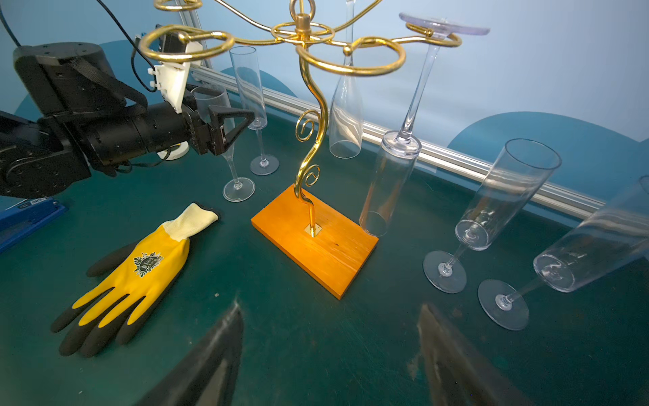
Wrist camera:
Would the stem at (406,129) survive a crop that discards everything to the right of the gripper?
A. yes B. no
B. no

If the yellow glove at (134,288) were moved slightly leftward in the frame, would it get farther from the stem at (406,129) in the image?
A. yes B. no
A. yes

